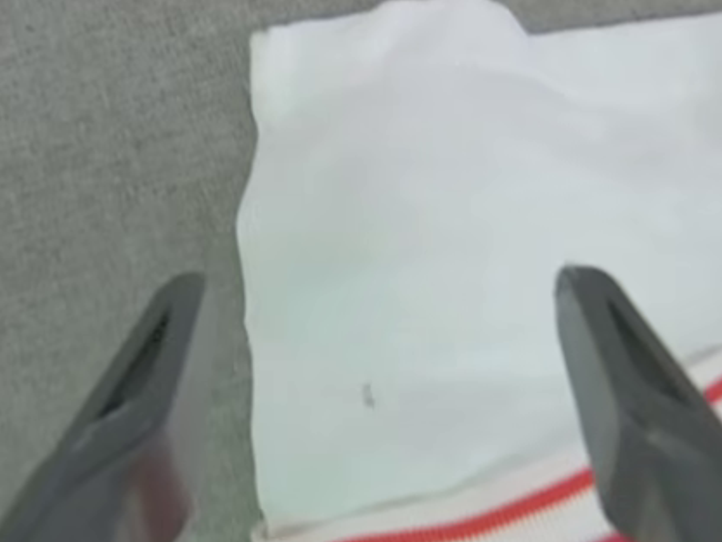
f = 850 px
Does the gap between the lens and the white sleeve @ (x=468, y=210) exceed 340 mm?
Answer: No.
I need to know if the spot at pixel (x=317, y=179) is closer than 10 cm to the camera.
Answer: No.
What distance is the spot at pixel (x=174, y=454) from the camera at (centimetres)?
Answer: 8.7 cm.
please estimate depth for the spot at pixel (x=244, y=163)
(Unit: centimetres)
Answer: 21.3 cm.
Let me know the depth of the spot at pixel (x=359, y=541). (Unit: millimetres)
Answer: 198 mm.
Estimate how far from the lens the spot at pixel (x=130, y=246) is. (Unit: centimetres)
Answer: 21.2 cm.
